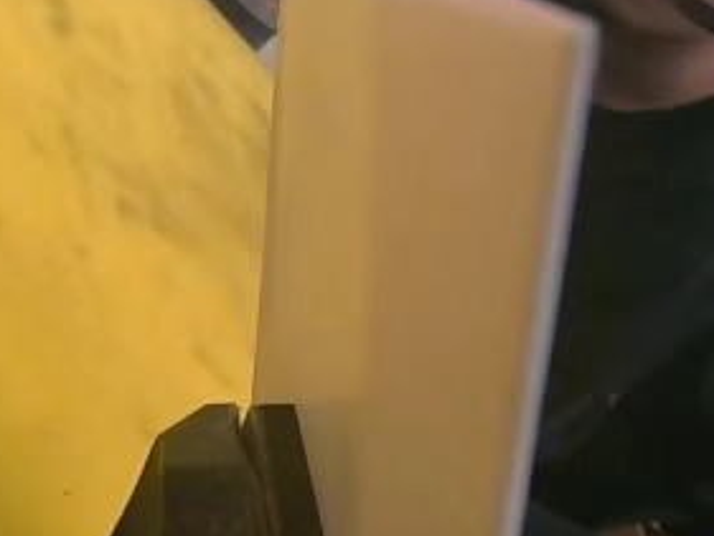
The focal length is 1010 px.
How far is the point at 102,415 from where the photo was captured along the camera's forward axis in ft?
0.534

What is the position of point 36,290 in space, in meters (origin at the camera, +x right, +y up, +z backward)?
(-0.056, -0.004, -0.170)

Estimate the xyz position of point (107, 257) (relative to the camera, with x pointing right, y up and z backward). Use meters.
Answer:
(-0.050, 0.002, -0.196)

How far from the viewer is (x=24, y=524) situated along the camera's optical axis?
134mm

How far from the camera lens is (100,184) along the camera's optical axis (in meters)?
0.212

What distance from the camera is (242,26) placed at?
376 millimetres

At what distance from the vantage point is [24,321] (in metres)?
0.162

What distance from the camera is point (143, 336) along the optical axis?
0.188 meters

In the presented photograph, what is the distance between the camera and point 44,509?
0.455 feet

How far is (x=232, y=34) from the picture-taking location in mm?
363

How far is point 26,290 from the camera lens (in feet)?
0.550
